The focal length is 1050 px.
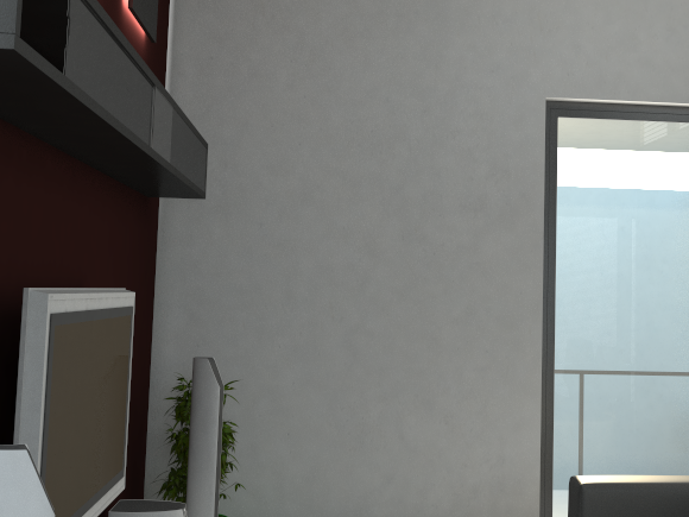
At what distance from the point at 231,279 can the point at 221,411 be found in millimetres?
1093

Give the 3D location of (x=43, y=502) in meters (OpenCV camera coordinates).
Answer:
(-0.62, 0.50, 2.30)

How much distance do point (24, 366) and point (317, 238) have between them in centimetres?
332

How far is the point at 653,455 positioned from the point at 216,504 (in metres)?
2.67

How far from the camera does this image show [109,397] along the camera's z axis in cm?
394

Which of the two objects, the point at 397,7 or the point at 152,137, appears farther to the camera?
the point at 397,7

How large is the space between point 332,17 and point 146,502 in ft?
9.63

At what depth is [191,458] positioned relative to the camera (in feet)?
17.2

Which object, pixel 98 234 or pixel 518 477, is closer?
pixel 98 234

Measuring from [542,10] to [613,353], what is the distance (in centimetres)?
212

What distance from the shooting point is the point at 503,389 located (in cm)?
617

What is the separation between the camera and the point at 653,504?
4.85m

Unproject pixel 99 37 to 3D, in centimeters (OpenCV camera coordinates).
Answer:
(-69, -62, 299)

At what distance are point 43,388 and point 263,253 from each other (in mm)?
3203

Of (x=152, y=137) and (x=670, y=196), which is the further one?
(x=670, y=196)

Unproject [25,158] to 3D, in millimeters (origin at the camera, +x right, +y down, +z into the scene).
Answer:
(-1001, -318, 3396)

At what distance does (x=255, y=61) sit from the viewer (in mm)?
6195

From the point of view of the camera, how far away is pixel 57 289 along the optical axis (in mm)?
3278

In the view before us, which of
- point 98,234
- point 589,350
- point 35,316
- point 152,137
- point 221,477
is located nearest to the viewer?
point 35,316

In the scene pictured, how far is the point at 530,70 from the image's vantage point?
6.23 meters

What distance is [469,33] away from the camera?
6225mm

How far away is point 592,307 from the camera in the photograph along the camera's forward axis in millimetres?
6298

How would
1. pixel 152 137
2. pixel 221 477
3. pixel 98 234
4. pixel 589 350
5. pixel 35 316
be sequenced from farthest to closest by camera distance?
pixel 589 350, pixel 221 477, pixel 98 234, pixel 152 137, pixel 35 316
